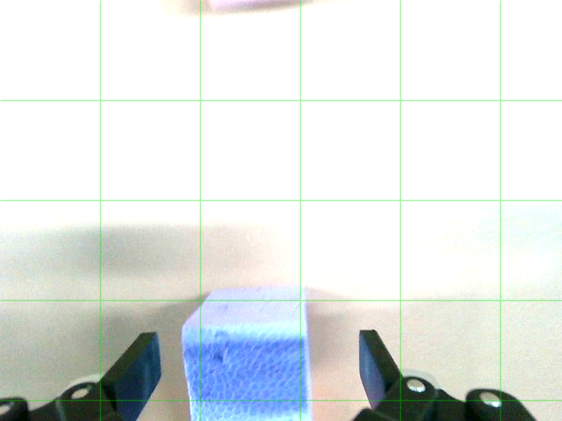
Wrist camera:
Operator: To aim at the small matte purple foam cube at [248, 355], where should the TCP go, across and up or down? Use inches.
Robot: left by 0.2 inches / down by 0.3 inches
